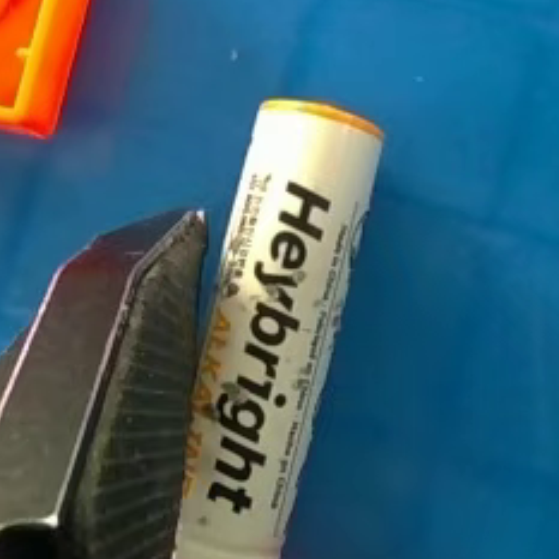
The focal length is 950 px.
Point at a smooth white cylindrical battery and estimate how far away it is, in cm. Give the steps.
Location: (274, 341)
Edges: (209, 328), (330, 358)
Size in pixels = √((330 − 209)² + (358 − 328)²) = 125 px
Physical size ≈ 1.3 cm
Depth = focal length × physical size ÷ size in pixels = 950 × 1.3 ÷ 125 = 9.9 cm
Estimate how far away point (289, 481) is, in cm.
10.0
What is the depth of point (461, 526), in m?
0.107
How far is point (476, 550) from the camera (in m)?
0.106
